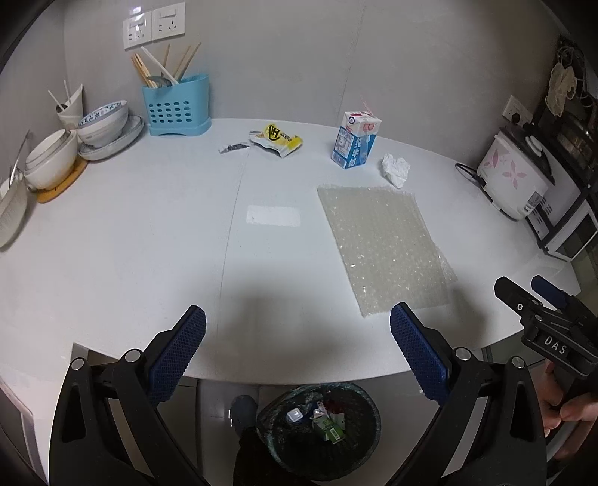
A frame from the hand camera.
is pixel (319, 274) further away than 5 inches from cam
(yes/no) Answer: yes
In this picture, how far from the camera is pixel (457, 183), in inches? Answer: 19.3 inches
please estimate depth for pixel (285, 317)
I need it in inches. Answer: 9.5 inches
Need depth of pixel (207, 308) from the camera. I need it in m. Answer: 0.233 metres
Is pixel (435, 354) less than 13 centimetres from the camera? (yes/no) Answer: yes
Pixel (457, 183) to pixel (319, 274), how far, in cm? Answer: 49.6 centimetres
